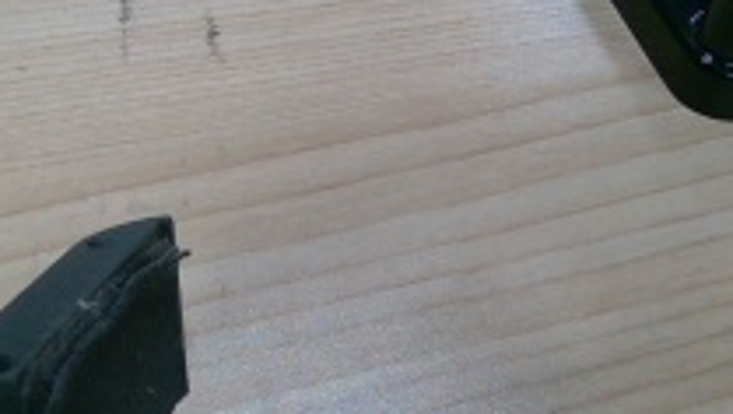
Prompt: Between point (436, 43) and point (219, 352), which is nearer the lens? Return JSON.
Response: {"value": "point (219, 352)"}

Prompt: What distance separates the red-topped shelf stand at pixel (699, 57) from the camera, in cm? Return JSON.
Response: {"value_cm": 16.6}

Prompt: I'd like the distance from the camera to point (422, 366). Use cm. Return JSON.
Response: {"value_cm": 13.8}

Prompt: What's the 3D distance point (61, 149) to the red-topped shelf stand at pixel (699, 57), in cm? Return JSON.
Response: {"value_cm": 14.2}

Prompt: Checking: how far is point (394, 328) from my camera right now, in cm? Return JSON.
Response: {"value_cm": 14.2}

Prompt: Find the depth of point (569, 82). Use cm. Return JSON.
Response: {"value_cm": 17.8}

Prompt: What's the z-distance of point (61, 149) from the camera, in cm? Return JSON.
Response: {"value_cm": 16.8}

